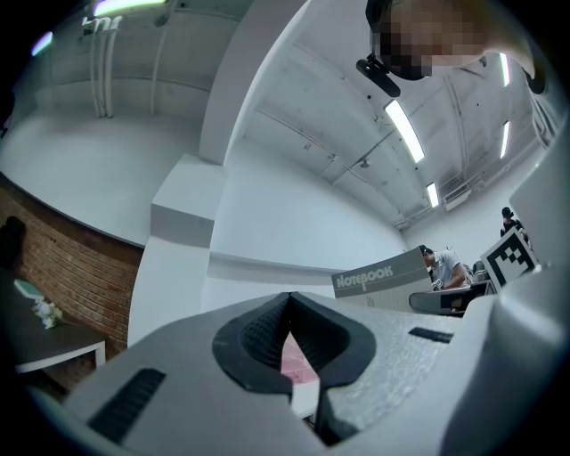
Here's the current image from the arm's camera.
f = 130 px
Question: So how far is the point at x=371, y=239 from the spot at x=378, y=283, in feet? Number only.
Answer: 8.6

Question: Is the point at x=371, y=239 at less than 4 ft from the camera? Write 1 for yes and 0 for no.
Answer: 0

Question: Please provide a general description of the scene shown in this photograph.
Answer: The photograph is a wide-angle view of an indoor room with white walls, a section of brick wall and a high ceiling fitted with bright linear lights. A grey gripper with black textured jaws occupies the foreground, and a box-like object bearing printed lettering stands behind it. One person leans in from the top of the frame, and other people are visible in the background at the right.

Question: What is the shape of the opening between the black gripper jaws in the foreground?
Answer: Roughly a diamond

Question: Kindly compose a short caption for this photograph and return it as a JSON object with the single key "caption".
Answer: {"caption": "A gripper with black jaws in a bright, white-walled workspace"}

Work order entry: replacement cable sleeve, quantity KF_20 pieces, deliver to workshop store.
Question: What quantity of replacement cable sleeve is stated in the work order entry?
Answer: KF_20 pieces

Question: From where the camera sits, does the point at x=185, y=305 lie nearer than the point at x=328, y=204? Write 1 for yes and 0 for no.
Answer: 1

Question: How far back from the lens is the spot at x=378, y=283, in feet? Number only.
Answer: 0.7

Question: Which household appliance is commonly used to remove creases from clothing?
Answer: An iron

